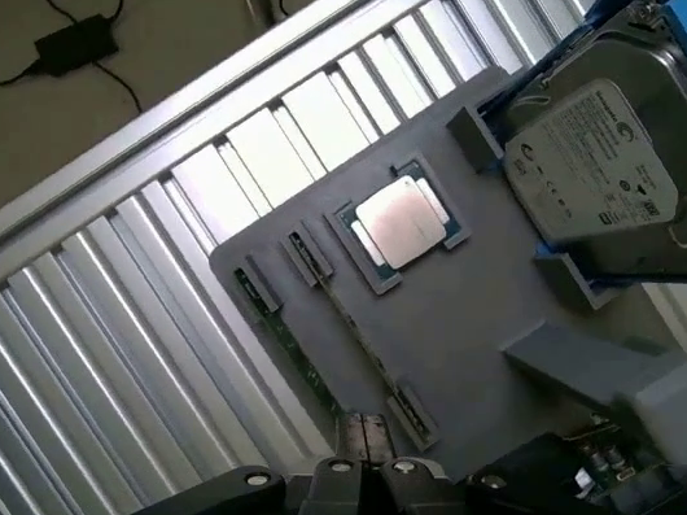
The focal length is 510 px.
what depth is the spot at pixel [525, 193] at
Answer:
approximately 28.7cm
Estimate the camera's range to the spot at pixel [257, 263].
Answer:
approximately 30.1cm
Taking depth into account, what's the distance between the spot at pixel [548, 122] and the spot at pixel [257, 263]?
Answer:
approximately 17.0cm
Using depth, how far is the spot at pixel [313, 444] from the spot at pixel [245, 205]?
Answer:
approximately 15.0cm
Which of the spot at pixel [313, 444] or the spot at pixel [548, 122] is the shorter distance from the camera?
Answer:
the spot at pixel [548, 122]
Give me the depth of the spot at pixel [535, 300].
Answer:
approximately 30.6cm
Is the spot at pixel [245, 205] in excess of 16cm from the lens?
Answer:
yes
